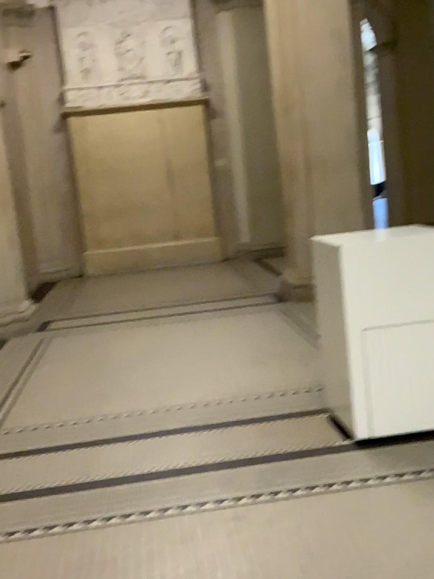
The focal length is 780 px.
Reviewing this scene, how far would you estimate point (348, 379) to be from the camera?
3848 millimetres

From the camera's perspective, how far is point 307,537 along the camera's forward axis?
9.72 feet

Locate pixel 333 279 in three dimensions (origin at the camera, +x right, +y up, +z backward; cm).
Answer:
(57, 5, -382)

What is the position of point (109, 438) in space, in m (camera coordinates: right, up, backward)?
(-0.59, -0.82, -4.32)

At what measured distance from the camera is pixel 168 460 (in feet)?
12.9

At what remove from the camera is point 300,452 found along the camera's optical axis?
12.6 ft

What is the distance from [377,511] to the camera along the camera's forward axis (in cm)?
311

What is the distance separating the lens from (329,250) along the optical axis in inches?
150

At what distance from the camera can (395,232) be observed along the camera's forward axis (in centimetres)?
381

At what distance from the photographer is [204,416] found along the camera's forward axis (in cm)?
453

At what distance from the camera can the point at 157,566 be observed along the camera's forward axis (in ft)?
9.43
